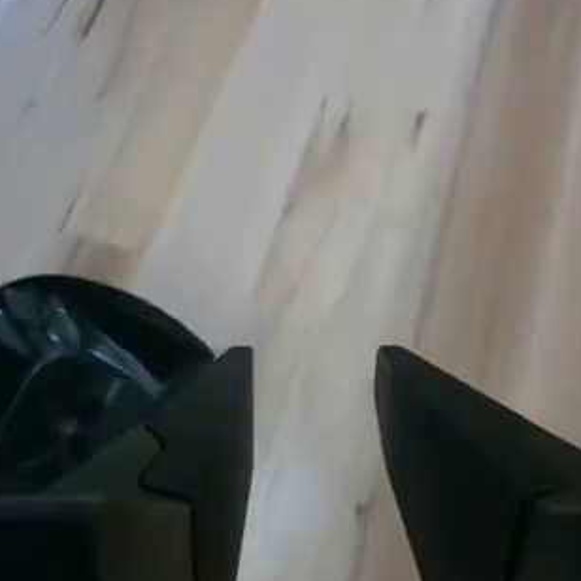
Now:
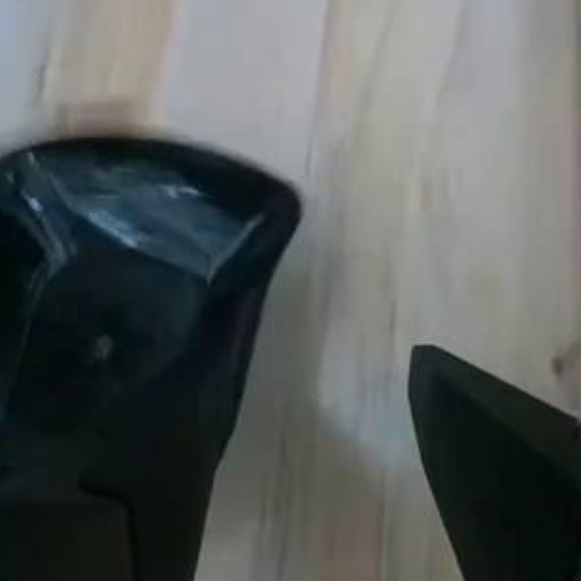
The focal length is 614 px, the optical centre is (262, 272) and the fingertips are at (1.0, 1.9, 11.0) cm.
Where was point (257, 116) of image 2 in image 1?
[212, 293]
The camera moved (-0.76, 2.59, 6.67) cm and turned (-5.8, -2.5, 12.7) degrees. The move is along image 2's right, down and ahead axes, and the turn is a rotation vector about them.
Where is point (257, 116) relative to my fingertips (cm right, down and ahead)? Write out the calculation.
In image 1: (212, 293)
Lens distortion: small
Without the rotation = (212, 293) rotated by (5.8, 2.5, -12.7) degrees = (238, 239)
Disparity in y = 239 − 116 = 123 px
Pixels from centre = 239 − 272 = -33 px
Depth = (focal length × move down − pixels from centre × move ahead) ÷ disparity = (614 × 2.59 − (-33) × 6.67) ÷ 123 = (1590.26 − (-220.11)) ÷ 123 = 1810.37 ÷ 123 = 14.7 cm
Right of the camera = (x − centre x) × depth ÷ focal length = (257 − 262) × 14.7 ÷ 614 = -0.1 cm
Down from the camera = (y − centre y) × depth ÷ focal length = (116 − 272) × 14.7 ÷ 614 = -3.7 cm
Offset = (right, down, depth) − fingertips = (-0.1, -3.7, 14.7) − (1.0, 1.9, 11.0) = (-1.1, -5.6, 3.7) cm
Between the fingers? no
